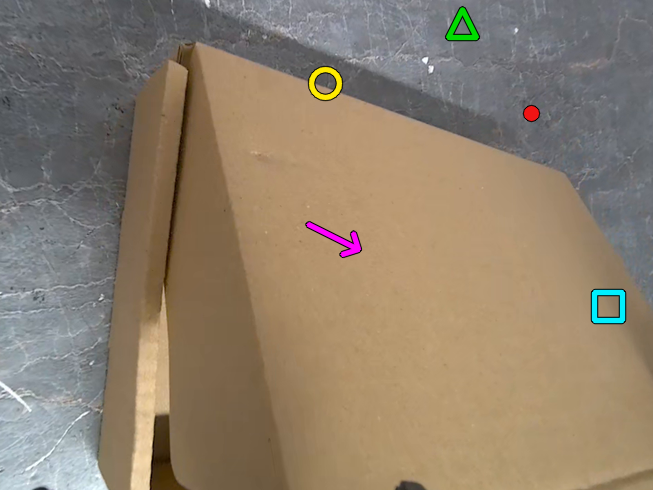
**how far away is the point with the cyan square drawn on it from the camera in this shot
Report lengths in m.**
Depth: 0.268 meters.

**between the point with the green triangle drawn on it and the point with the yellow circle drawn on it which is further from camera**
The point with the green triangle drawn on it is more distant.

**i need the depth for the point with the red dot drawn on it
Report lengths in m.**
I'd say 0.418 meters.

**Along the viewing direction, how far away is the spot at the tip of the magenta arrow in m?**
Somewhere near 0.163 meters.

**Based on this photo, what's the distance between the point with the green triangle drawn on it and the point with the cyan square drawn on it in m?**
Somewhere around 0.202 meters.

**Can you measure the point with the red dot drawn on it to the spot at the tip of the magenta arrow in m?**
Looks like 0.310 meters.

